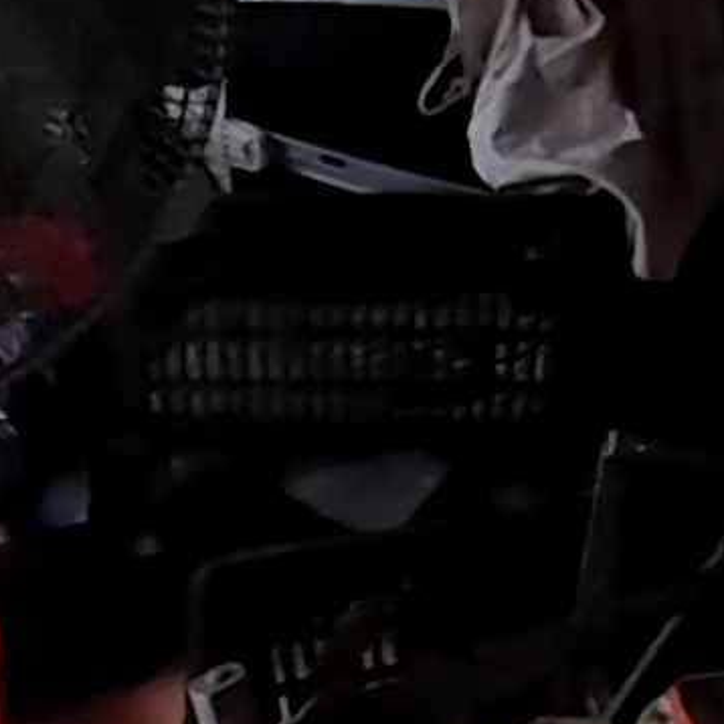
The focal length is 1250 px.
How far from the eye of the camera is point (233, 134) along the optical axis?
128.4cm

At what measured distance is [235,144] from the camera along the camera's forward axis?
129.3 cm

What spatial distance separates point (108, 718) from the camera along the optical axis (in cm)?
127.8

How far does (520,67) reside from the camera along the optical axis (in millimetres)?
1178

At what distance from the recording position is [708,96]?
4.360ft

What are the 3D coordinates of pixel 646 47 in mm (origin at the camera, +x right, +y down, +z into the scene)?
(288, -319, 1269)

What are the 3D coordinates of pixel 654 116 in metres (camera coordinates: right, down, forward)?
(0.305, -0.256, 1.304)

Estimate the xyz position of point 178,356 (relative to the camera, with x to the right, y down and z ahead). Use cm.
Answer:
(-17.8, -0.5, 121.6)

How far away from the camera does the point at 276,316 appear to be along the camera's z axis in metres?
1.20

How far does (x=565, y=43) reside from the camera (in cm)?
118.2

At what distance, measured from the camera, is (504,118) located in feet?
3.87

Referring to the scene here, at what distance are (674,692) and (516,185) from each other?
19.29 inches

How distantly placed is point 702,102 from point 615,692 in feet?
2.03

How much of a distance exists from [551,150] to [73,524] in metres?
0.61

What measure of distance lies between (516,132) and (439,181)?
0.297 feet

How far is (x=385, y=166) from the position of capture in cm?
125.0
